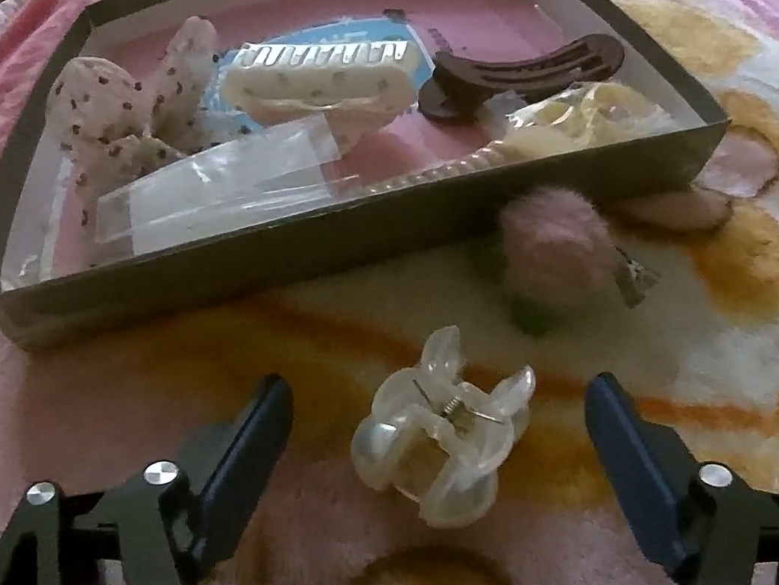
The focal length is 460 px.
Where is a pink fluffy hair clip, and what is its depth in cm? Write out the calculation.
Location: (563, 260)
Endpoints: (551, 186), (587, 303)
Size in pixels = sqrt((587 - 551)^2 + (303 - 186)^2) = 122 px
Actual size: about 3.6 cm
Depth = focal length * actual size / size in pixels = 460 * 3.6 / 122 = 13.6 cm
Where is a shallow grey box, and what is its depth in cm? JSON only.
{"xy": [364, 230], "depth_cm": 13.2}
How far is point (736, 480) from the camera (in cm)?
6.7
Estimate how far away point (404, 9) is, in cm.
24.8
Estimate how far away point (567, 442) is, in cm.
12.2
